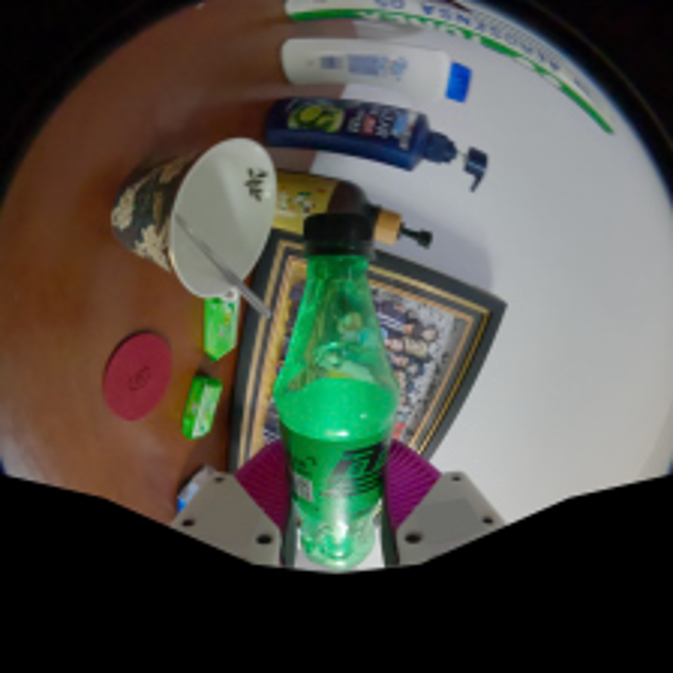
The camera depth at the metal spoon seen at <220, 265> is 15.2 cm.
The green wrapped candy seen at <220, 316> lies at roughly 27.5 cm from the camera.
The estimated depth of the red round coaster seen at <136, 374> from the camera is 18.7 cm.
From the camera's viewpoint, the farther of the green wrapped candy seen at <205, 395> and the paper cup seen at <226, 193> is the green wrapped candy.
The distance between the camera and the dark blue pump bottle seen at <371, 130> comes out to 19.5 cm.
